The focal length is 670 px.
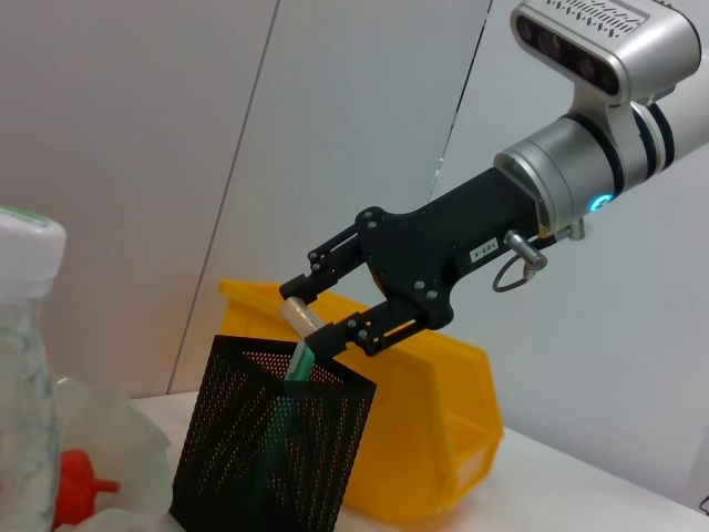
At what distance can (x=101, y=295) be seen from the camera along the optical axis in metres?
0.505

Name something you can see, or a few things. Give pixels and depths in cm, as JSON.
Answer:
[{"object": "green stick", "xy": [302, 361], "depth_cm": 39.7}, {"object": "eraser", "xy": [295, 315], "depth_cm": 39.2}]

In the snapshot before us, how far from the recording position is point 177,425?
54.1cm

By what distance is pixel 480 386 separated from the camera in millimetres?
565

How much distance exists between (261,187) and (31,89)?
23.9cm

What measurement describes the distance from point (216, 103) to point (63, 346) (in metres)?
0.219

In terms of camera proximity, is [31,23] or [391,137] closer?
[31,23]

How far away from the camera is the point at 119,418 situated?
1.276ft

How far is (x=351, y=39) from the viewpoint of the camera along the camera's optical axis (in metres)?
0.667

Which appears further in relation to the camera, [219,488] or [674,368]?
[674,368]

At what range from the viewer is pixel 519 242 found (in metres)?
0.364

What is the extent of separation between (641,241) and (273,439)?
61.4 centimetres

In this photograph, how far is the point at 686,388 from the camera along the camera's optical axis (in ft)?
2.578

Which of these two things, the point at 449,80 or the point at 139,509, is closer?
the point at 139,509

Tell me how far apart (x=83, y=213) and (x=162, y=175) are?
0.071 meters

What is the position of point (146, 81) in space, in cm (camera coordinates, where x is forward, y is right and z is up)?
(47.9, -14.1, 13.2)

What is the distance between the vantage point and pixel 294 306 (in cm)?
39.3

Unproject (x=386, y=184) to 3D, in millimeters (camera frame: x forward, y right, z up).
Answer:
(817, 48, 102)
